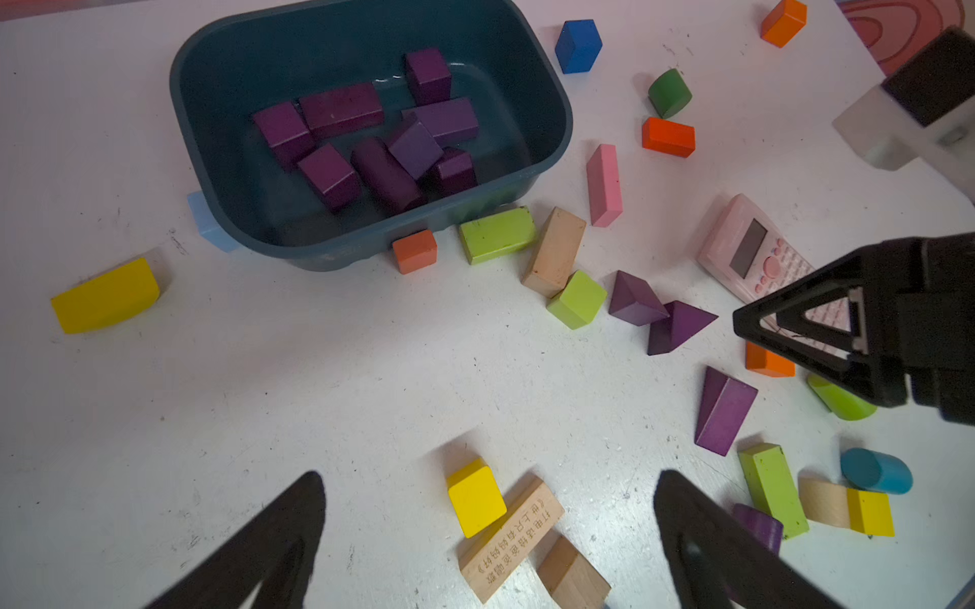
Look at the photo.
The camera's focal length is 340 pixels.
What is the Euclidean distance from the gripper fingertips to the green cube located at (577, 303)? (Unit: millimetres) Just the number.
178
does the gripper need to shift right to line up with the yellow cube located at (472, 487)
no
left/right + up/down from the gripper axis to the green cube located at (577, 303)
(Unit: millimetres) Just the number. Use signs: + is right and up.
66, -29
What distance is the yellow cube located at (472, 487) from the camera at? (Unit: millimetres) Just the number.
212
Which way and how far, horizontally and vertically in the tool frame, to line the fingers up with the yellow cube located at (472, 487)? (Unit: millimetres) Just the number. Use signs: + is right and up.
-10, -105
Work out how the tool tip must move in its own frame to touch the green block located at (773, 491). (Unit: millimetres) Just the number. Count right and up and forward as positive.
220, -155, 109
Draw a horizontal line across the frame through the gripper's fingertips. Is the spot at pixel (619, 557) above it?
no
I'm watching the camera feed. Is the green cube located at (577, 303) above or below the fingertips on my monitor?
above
